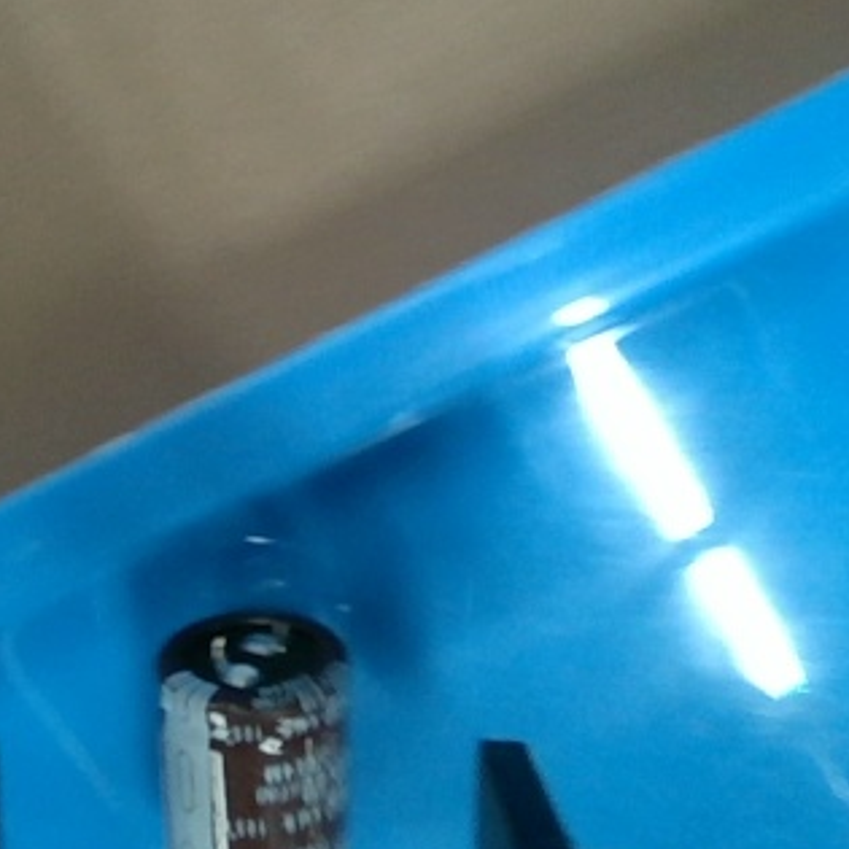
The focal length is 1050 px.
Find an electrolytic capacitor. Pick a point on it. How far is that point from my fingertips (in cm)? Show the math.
Where the fingertips would meet: pixel (234, 816), depth ~ 16.4 cm
Electrolytic capacitor: pixel (254, 782), depth ~ 16.0 cm
Forward = object depth - fingertip depth = 16.0 - 16.4 = -0.4 cm
Right of the fingertips ~ 0.3 cm
Down from the fingertips ~ -0.7 cm
Distance = sqrt(forward**2 + right**2 + down**2) = sqrt((-0.4)**2 + 0.3**2 + (-0.7)**2) = 0.9 cm
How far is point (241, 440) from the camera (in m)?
0.137
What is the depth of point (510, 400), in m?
0.165
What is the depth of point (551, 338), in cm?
13.4
